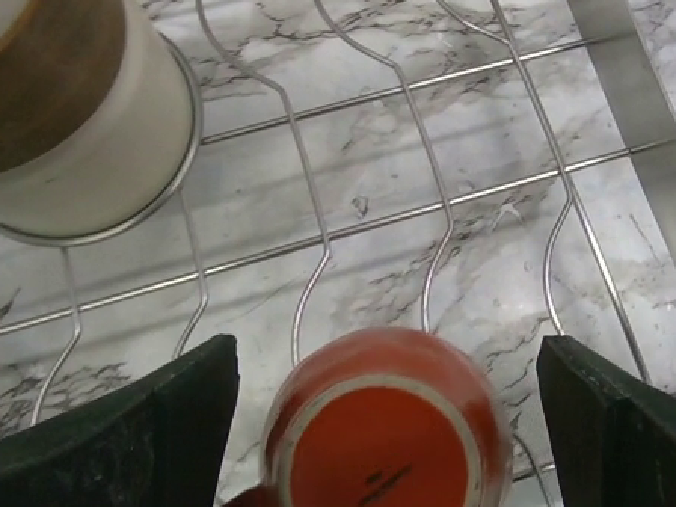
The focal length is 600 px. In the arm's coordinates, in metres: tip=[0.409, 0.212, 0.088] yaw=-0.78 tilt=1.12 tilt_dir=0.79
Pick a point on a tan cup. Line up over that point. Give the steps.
Tan cup: pixel (35, 82)
Going straight down, the gripper lands at: (387, 338)
Gap right in the picture ≈ -0.068 m
Gap up in the picture ≈ 0.045 m
Picture right, in the arm's axes = (cos(yaw), sin(yaw)) = (cos(-0.78), sin(-0.78)) = (0.711, -0.703)
Picture up, in the arm's axes = (-sin(yaw), cos(yaw)) = (0.703, 0.711)
Move = gap right * picture right + gap up * picture up = -0.068 * (0.711, -0.703) + 0.045 * (0.703, 0.711) = (-0.017, 0.080) m
Target = tip + move = (0.409, 0.212) + (-0.017, 0.080) = (0.392, 0.292) m
Distance to move = sqrt((-0.017)^2 + 0.080^2) = 0.082 m
Lined up before moving (within 0.02 m)? 0.082 >= 0.02, so no
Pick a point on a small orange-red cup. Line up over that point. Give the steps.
Small orange-red cup: pixel (382, 462)
Going straight down, the gripper lands at: (387, 338)
Gap right in the picture ≈ -0.001 m
Gap up in the picture ≈ -0.028 m
Picture right, in the arm's axes = (cos(yaw), sin(yaw)) = (cos(-0.78), sin(-0.78)) = (0.711, -0.703)
Picture up, in the arm's axes = (-sin(yaw), cos(yaw)) = (0.703, 0.711)
Move = gap right * picture right + gap up * picture up = -0.001 * (0.711, -0.703) + (-0.028) * (0.703, 0.711) = (-0.020, -0.019) m
Target = tip + move = (0.409, 0.212) + (-0.020, -0.019) = (0.389, 0.193) m
Distance to move = sqrt((-0.020)^2 + (-0.019)^2) = 0.028 m
Lined up before moving (within 0.02 m)? 0.028 >= 0.02, so no
